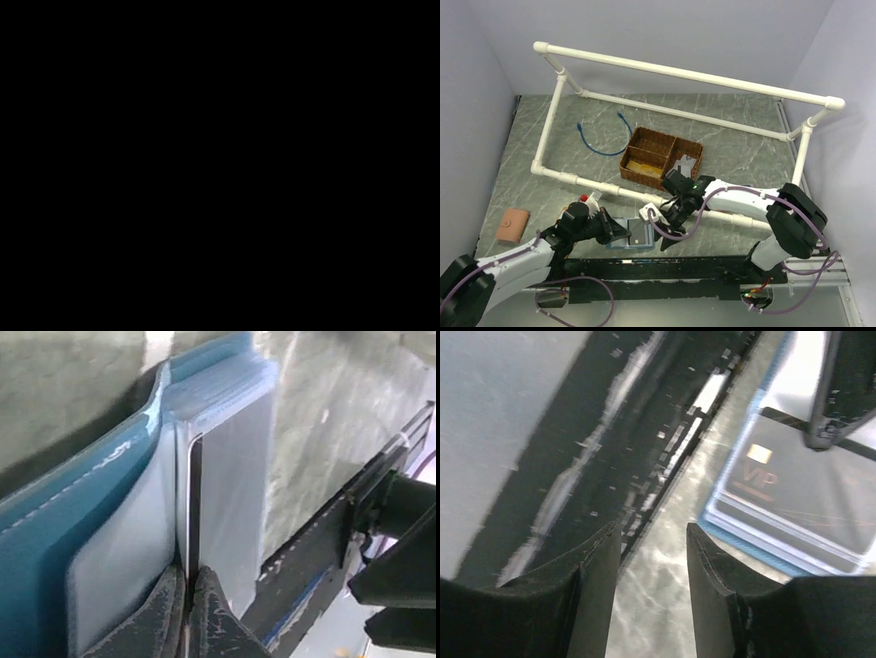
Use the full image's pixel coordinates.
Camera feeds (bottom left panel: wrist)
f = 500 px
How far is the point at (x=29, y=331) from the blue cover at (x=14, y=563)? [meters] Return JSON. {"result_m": 0.050}
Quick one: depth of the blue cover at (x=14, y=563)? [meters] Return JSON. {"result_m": 0.103}
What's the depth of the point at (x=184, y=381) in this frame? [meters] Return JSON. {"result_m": 0.141}
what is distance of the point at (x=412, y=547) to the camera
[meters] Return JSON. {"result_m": 0.207}
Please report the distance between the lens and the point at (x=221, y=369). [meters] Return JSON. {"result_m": 0.148}
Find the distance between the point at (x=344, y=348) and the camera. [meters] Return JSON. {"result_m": 0.303}
